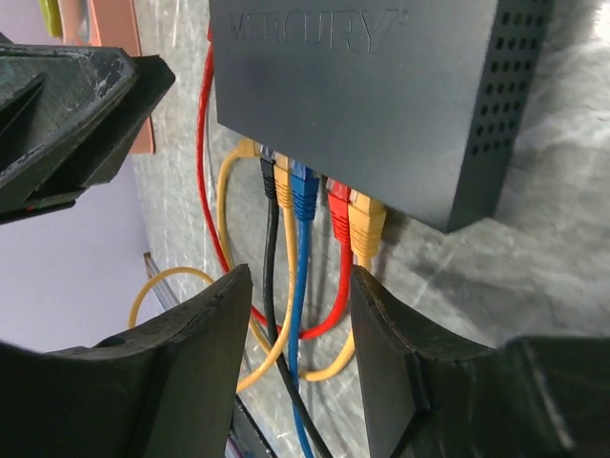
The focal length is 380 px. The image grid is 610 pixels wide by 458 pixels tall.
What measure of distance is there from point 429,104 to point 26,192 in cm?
15.9

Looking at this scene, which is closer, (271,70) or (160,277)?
(271,70)

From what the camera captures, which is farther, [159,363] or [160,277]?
[160,277]

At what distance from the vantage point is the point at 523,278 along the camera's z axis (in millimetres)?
115

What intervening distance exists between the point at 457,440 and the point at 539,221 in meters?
0.080

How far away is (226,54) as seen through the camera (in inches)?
7.25

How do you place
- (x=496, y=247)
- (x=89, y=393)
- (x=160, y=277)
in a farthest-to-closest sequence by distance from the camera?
(x=160, y=277), (x=496, y=247), (x=89, y=393)

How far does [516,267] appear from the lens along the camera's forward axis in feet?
0.380

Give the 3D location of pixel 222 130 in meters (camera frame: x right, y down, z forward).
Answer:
(-0.066, -0.071, 0.276)

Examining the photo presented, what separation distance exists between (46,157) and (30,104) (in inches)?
0.87

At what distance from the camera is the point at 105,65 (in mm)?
140

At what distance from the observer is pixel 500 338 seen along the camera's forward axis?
126 millimetres

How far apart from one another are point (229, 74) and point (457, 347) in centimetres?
16.7

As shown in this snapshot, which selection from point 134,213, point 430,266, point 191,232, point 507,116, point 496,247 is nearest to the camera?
point 507,116

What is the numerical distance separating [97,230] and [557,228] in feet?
2.362

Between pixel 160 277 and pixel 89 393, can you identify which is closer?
pixel 89 393

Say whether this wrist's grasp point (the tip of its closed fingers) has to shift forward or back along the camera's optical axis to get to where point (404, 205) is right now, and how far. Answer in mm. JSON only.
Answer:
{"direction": "back", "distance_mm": 36}

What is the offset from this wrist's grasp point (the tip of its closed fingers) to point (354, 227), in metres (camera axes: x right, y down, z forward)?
(0.022, -0.018, 0.004)

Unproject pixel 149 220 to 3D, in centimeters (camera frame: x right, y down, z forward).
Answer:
(-27.5, -1.0, 62.9)

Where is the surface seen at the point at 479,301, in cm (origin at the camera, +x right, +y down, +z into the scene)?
(5.8, 2.6, 13.0)

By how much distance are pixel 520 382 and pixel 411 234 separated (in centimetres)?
11.8

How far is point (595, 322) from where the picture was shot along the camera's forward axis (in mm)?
101

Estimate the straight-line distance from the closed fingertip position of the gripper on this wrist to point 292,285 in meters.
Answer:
0.068

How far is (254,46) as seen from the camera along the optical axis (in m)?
0.161

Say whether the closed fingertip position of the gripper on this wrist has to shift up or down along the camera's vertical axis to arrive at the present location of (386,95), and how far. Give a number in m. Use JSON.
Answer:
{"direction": "up", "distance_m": 0.056}

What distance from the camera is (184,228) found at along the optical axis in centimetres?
44.2

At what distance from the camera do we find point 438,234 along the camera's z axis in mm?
137
